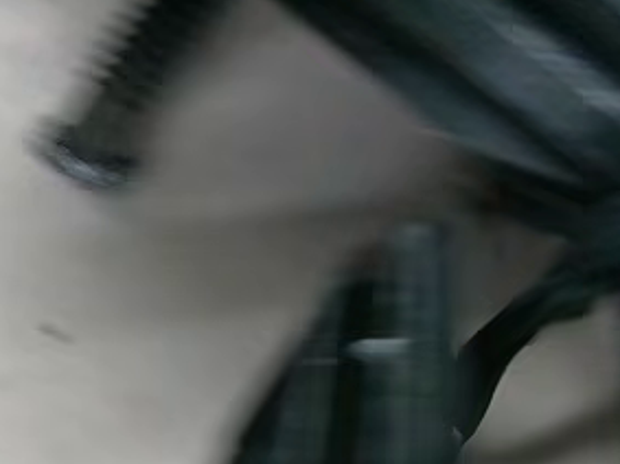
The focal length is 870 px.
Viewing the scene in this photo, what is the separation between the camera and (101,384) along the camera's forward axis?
0.121m

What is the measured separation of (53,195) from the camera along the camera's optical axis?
0.132 metres

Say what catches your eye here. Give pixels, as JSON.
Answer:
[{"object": "dark pull cord", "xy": [586, 268]}]

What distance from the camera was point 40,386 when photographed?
0.392 feet

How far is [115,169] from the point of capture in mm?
134

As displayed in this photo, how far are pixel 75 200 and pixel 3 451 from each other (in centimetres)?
3.6

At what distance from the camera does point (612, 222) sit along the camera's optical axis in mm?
79

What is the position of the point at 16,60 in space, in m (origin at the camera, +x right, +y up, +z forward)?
(-0.045, 0.027, 0.141)

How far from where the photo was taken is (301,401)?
7.2cm

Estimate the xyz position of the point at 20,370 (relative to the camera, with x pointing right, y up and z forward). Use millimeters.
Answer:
(-37, -18, 120)

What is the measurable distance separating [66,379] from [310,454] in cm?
6.1

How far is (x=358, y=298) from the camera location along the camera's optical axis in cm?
8.0

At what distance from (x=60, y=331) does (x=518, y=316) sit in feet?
0.221

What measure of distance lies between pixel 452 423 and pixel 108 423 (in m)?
0.062

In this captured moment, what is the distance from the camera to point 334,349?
0.246 ft
